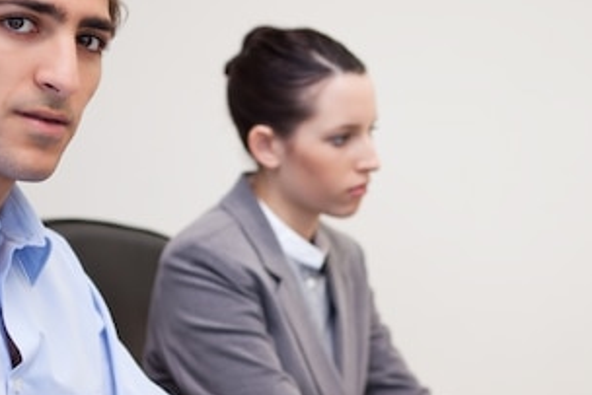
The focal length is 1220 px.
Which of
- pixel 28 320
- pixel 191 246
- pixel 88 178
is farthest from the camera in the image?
pixel 88 178

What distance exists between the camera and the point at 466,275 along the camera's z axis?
116 inches

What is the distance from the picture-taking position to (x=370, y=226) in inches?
116

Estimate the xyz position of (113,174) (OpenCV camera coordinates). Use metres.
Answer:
(-0.43, -0.05, 2.90)

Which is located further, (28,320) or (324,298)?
(324,298)

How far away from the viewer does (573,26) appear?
2.94m

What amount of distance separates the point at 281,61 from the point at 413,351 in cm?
94

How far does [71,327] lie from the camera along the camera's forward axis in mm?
1394

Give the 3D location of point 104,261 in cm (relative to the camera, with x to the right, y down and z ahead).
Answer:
(-33, 11, 212)

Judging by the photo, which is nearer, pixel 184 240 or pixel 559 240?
pixel 184 240

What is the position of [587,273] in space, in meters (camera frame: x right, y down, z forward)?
(0.71, 0.18, 2.94)

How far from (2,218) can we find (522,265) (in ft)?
5.90

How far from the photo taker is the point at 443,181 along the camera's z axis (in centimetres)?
295

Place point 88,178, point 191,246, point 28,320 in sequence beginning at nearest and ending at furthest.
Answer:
1. point 28,320
2. point 191,246
3. point 88,178

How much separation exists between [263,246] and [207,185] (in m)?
0.81

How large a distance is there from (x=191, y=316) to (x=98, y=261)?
0.20 metres

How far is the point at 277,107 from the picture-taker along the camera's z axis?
2315 mm

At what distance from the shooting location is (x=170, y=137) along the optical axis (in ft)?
9.57

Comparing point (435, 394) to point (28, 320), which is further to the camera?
point (435, 394)

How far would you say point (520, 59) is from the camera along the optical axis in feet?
9.70

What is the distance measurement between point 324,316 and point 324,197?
22cm

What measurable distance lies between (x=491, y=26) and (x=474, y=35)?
5 centimetres

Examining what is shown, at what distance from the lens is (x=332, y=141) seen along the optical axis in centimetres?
230
